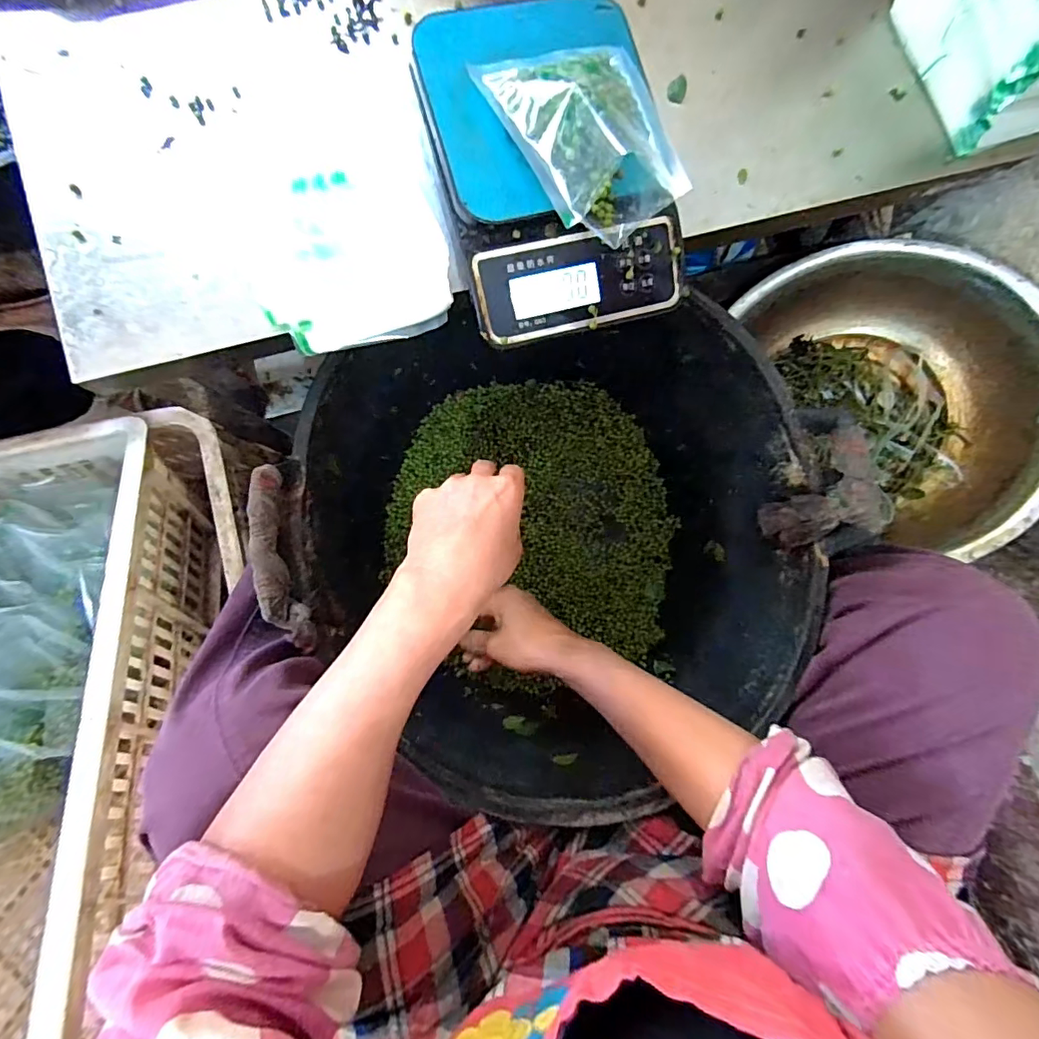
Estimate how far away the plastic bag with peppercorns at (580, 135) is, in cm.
31.2
